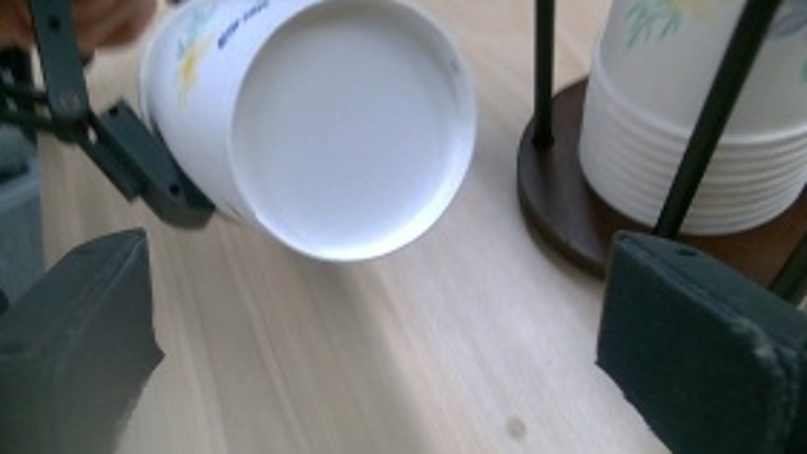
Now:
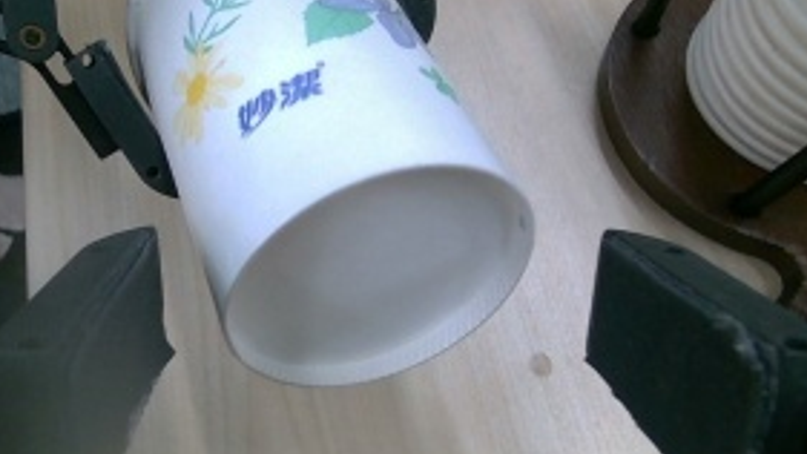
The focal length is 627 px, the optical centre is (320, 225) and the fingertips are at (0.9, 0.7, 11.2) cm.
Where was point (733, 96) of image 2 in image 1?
[614, 175]
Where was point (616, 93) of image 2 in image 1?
[530, 191]
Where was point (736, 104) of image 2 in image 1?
[619, 181]
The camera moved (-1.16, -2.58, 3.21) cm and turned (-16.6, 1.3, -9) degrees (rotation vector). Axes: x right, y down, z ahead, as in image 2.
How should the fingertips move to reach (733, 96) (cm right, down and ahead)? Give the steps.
In image 1: (614, 175)
Lens distortion: small
Corrected for the turn = (614, 175) rotated by (16.6, -1.3, 9) degrees = (632, 34)
Disparity in x = 632 - 733 = -101 px
Pixels from centre = 632 - 320 = 312 px
Depth = (focal length · move right - pixels from centre · move ahead) / disparity = (627 · (-1.16) - 312 · 3.21) / (-101) = (-727.32 - 1001.52) / (-101) = -1728.84 / (-101) = 17.1 cm
Right of the camera ≈ 11.4 cm
Down from the camera ≈ -3.6 cm
Offset = (right, down, depth) - fingertips = (11.4, -3.6, 17.1) - (0.9, 0.7, 11.2) = (10.5, -4.3, 5.9) cm
Between the fingers? no
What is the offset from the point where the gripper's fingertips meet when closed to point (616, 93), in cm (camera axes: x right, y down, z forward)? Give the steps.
In image 1: (530, 191)
Lens distortion: small
Corrected for the turn = (530, 191) rotated by (16.6, -1.3, 9) degrees = (542, 37)
Disparity in x = 542 - 616 = -74 px
Pixels from centre = 542 - 320 = 222 px
Depth = (focal length · move right - pixels from centre · move ahead) / disparity = (627 · (-1.16) - 222 · 3.21) / (-74) = (-727.32 - 712.62) / (-74) = -1439.94 / (-74) = 19.5 cm
Right of the camera = (x - centre x) · depth / focal length = (616 - 320) · 19.5 / 627 = 9.2 cm
Down from the camera = (y - centre y) · depth / focal length = (93 - 225) · 19.5 / 627 = -4.1 cm
Offset = (right, down, depth) - fingertips = (9.2, -4.1, 19.5) - (0.9, 0.7, 11.2) = (8.3, -4.8, 8.3) cm
Between the fingers? no
